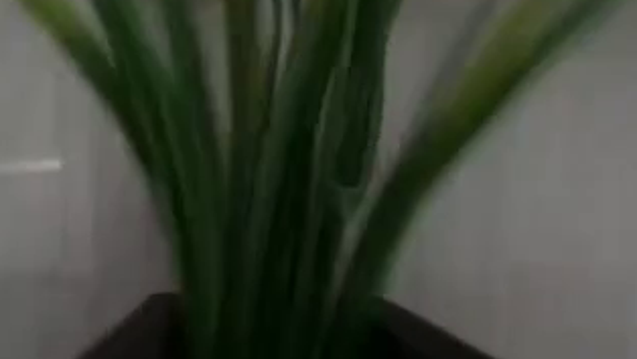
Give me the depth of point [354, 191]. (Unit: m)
Roughly 0.099 meters.

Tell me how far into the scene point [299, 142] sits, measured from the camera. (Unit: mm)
Close to 99 millimeters.

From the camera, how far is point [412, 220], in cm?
Roughly 9.8 centimeters.

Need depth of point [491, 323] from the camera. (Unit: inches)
About 3.9 inches from the camera.

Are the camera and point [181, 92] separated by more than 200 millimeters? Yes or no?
no

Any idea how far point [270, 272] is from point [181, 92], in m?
0.030 meters

